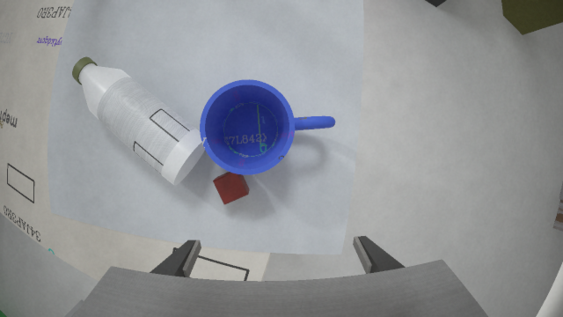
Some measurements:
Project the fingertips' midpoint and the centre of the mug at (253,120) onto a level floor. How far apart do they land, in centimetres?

6.5

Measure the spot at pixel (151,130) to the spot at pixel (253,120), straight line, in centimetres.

10.1

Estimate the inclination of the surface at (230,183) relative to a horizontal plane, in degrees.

0

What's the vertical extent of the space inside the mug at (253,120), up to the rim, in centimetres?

6.5

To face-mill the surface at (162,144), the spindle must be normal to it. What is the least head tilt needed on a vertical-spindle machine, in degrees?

6

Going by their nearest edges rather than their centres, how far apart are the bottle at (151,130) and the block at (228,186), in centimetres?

2.7

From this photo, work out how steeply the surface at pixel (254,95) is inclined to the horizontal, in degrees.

84

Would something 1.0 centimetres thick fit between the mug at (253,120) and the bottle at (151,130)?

No.

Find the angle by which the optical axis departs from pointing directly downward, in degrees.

7

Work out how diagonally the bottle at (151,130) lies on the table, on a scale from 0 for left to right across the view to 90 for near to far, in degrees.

37

